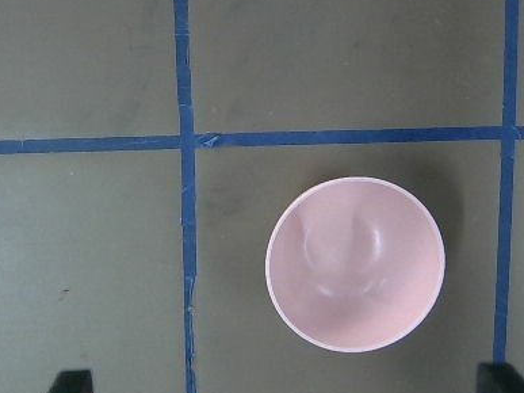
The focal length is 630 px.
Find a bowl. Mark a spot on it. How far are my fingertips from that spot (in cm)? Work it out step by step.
Where the fingertips would meet: pixel (281, 381), depth ≈ 16.0 cm
Bowl: pixel (354, 262), depth ≈ 46.8 cm
Ahead = object depth - fingertip depth = 46.8 - 16.0 = 30.8 cm
Right of the fingertips ≈ 7.8 cm
Down from the fingertips ≈ 2.2 cm
Straight-line distance = √(ahead² + right² + down²) = √(30.8² + 7.8² + 2.2²) = 31.8 cm
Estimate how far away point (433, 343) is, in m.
0.482
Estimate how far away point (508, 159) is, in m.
0.463
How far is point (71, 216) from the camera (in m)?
0.457
